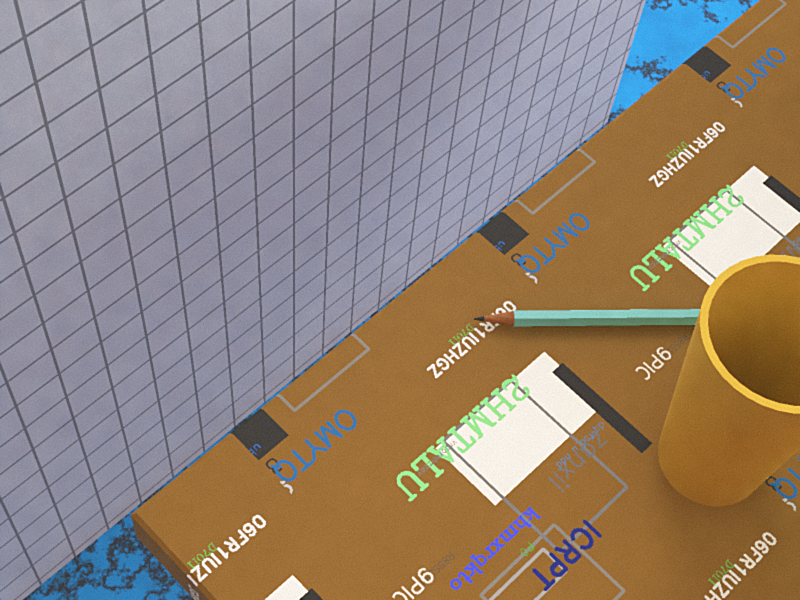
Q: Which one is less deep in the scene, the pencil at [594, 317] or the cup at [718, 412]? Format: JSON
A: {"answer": "cup"}
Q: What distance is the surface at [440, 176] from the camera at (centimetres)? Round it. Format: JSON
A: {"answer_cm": 144}
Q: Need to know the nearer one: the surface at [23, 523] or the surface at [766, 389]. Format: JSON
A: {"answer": "surface at [766, 389]"}
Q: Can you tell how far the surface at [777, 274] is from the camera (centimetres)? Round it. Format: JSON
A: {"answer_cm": 54}
